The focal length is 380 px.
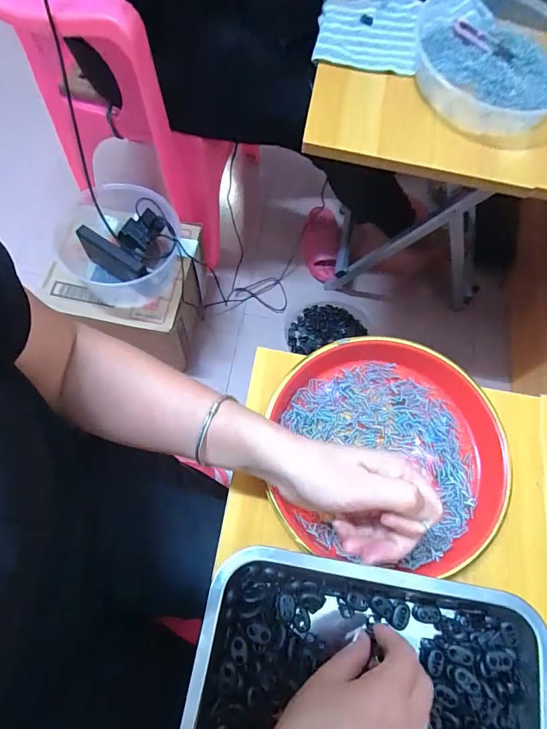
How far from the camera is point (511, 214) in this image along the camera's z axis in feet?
3.97

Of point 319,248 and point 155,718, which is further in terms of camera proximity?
point 319,248

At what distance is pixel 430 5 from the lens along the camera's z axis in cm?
75.5

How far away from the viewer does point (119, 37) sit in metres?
0.69

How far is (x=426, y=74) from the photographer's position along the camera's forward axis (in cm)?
65.8

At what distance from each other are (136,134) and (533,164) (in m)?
0.73

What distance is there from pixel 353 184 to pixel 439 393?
779mm

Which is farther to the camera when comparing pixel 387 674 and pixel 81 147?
pixel 81 147

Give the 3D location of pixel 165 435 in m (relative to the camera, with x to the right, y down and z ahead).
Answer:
(-0.084, 0.058, 0.289)

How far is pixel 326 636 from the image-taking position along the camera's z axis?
29.0 centimetres

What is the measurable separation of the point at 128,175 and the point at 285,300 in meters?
0.46

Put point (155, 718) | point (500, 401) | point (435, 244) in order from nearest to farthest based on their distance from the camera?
point (155, 718), point (500, 401), point (435, 244)

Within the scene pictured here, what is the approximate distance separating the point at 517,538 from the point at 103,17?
0.92 meters

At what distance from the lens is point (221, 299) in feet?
3.25

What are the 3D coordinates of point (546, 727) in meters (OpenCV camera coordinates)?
(0.202, 0.269, 0.248)

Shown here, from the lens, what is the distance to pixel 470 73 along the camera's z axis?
2.318 feet

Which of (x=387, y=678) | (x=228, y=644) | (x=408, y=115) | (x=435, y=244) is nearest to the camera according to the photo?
(x=387, y=678)

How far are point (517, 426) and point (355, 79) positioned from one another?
28.20 inches

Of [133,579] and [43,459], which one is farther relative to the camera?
[133,579]

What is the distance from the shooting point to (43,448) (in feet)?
0.83

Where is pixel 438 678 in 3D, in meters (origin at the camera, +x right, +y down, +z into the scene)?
(0.134, 0.256, 0.277)

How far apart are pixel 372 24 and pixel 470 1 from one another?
0.17 m

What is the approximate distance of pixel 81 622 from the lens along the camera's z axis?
12.30 inches
